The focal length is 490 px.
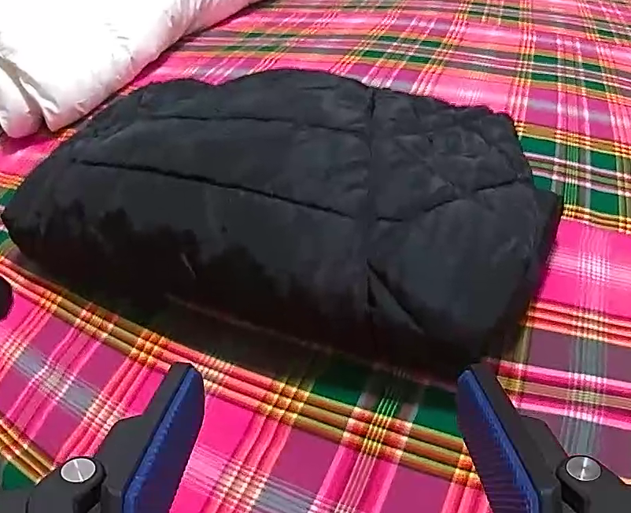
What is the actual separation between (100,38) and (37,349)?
56.8 cm

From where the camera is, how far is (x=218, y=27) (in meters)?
0.954

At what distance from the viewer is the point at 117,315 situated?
0.414m

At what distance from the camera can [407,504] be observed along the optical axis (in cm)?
27.4

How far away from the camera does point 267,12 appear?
3.235 ft

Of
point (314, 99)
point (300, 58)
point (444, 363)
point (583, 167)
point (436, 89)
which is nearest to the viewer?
point (444, 363)

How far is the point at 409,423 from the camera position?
31.3 centimetres

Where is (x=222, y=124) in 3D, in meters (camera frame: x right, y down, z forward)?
(-0.079, -0.111, 0.393)

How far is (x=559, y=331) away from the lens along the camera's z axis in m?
0.343

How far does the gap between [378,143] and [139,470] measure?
0.315 m

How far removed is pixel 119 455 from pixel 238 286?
24.3cm

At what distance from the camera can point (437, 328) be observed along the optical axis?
287mm

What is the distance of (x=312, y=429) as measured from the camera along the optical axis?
0.320 metres

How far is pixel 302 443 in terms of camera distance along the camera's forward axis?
1.029 ft

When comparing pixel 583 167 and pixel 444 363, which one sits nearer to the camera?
pixel 444 363

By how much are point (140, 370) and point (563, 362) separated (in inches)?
13.15

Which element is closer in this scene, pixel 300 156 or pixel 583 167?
pixel 300 156

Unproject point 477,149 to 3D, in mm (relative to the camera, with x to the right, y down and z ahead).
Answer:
(130, -86, 367)

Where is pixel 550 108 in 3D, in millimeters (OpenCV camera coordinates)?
(311, -196, 565)

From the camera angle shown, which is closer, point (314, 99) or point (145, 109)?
point (314, 99)

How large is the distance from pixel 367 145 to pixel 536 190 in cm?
13.6

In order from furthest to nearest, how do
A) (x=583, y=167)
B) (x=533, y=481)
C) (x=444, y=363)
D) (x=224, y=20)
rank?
(x=224, y=20) → (x=583, y=167) → (x=444, y=363) → (x=533, y=481)

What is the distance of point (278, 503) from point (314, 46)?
2.423 feet
